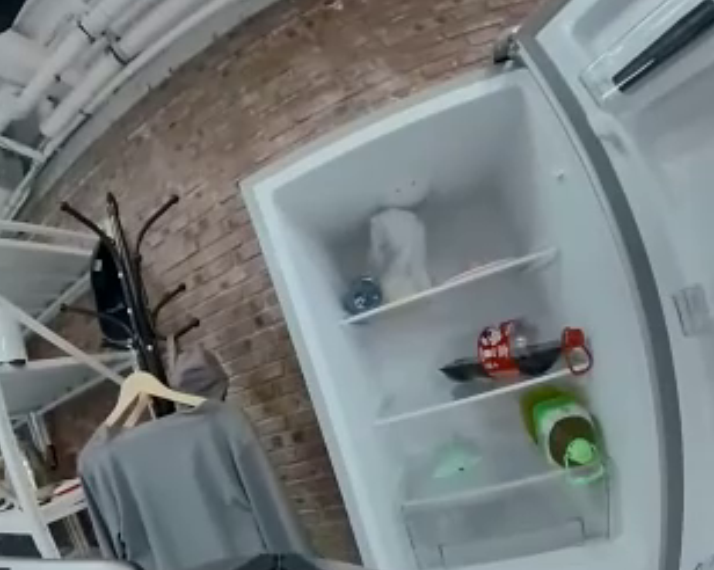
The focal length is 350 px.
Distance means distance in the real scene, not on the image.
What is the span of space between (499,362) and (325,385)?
33.2 cm

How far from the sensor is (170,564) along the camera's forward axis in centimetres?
52.3

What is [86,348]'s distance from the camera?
1.192m

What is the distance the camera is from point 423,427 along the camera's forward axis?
853 mm

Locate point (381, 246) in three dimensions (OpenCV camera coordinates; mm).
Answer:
(50, -78, 749)

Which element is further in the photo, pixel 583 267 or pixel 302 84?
pixel 302 84

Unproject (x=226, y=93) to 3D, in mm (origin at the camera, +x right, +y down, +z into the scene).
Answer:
(-437, -722, 1226)

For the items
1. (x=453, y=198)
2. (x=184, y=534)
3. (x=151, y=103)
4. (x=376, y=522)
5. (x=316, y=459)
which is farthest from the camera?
(x=151, y=103)

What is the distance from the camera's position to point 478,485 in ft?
2.090

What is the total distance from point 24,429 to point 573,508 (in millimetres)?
2303

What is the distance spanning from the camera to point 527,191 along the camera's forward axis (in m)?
0.644

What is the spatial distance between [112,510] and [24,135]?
1.581 metres

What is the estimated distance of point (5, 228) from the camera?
2.575 ft

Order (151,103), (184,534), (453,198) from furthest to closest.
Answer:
1. (151,103)
2. (453,198)
3. (184,534)

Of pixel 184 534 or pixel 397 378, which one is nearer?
pixel 184 534

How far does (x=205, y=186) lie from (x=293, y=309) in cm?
88.6

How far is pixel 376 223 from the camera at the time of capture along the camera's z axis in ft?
2.395

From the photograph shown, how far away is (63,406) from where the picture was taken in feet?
3.894

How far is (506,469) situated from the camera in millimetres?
738

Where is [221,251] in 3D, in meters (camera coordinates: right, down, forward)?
(-0.445, -0.128, 1.145)

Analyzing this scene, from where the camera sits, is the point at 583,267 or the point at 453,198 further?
the point at 453,198

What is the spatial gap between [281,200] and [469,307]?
20.57 inches

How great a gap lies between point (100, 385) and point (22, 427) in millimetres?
779
